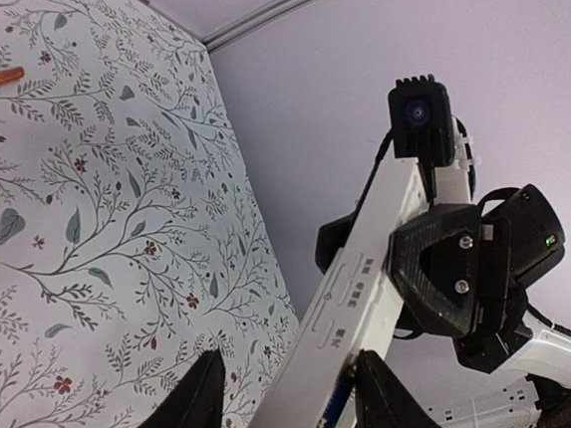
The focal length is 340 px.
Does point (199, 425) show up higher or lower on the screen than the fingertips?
lower
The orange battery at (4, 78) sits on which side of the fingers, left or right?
left
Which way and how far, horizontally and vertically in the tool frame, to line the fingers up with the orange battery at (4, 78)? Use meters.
0.223 m left, 0.088 m up
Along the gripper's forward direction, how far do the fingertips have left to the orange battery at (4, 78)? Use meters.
0.149 m
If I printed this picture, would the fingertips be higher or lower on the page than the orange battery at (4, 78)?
lower
